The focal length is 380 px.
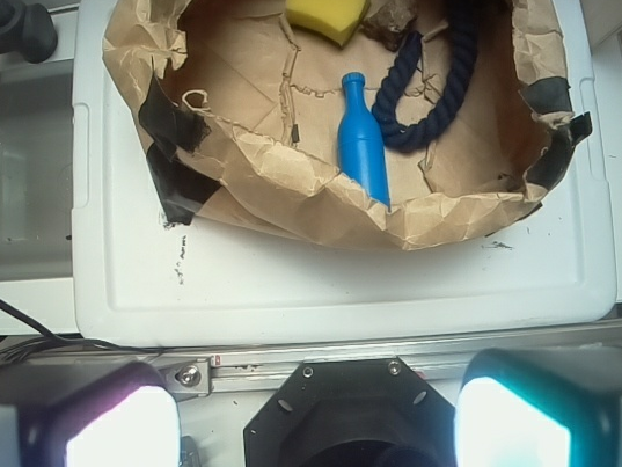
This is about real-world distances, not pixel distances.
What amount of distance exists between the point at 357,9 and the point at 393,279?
0.660ft

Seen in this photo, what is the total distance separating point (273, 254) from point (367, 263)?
0.233 ft

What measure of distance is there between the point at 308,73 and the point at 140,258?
7.62 inches

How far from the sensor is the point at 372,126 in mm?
274

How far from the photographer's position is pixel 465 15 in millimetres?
276

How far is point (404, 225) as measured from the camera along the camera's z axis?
0.636 ft

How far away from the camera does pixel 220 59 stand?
0.967ft

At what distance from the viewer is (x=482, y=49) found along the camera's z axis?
0.279 meters

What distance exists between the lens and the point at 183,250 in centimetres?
29.2

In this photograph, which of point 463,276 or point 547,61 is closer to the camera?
point 547,61

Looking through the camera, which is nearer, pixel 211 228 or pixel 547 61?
pixel 547 61

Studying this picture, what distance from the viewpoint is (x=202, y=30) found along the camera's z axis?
0.294 m

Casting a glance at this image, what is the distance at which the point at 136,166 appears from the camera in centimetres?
29.9

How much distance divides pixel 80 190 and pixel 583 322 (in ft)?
1.351

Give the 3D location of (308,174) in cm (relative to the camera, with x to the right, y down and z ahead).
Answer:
(-0.1, -2.8, 18.6)

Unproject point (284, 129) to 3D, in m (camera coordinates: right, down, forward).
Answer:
(-0.020, -0.079, 0.293)

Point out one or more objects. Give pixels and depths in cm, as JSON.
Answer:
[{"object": "white lid", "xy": [302, 281], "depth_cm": 28.8}]
